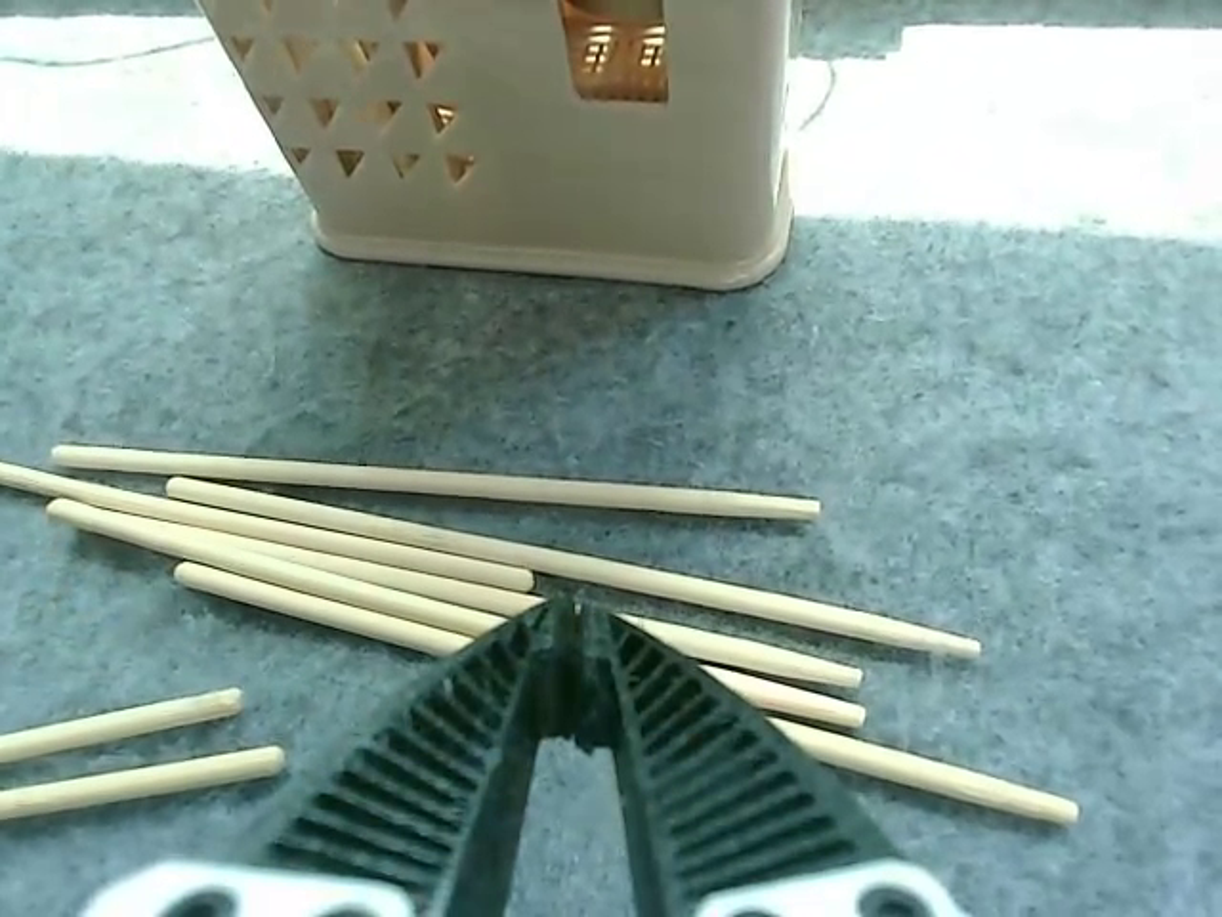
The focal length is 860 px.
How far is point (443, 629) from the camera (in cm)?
18.7
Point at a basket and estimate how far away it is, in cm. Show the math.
Pixel: (583, 138)
Opposite edges: (279, 144), (783, 144)
Size in the image = 783 − 279 = 504 px
True size ≈ 13.1 cm
Depth = focal length × true size ÷ size in the image = 860 × 13.1 ÷ 504 = 22.4 cm
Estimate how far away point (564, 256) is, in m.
0.242
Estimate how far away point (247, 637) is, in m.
0.194
